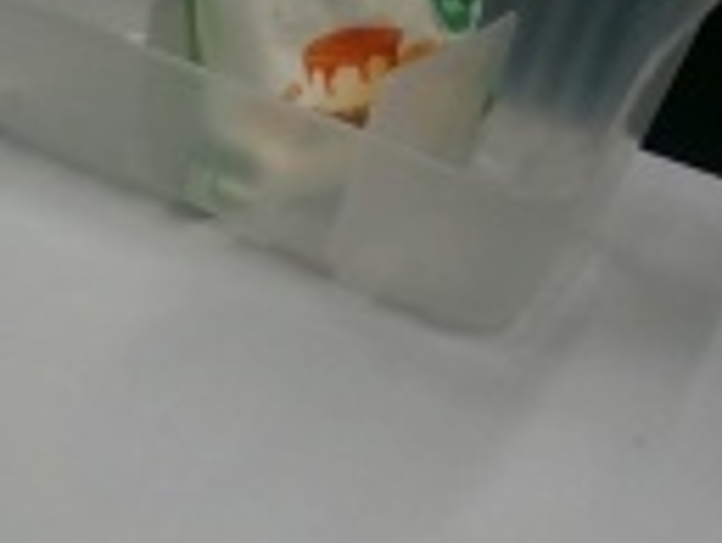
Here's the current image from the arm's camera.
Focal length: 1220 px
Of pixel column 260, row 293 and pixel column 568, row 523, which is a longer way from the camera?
pixel column 260, row 293
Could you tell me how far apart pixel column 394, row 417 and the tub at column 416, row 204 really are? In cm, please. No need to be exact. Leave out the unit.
7
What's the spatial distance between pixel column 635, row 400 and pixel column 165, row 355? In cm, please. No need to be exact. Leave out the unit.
14
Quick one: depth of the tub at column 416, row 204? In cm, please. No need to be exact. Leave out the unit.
36
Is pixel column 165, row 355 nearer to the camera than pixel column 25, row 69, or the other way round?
pixel column 165, row 355
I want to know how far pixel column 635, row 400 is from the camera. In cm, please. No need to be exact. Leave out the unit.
37
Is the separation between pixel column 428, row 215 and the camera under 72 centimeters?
yes
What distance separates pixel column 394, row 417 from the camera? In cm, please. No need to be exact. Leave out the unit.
33
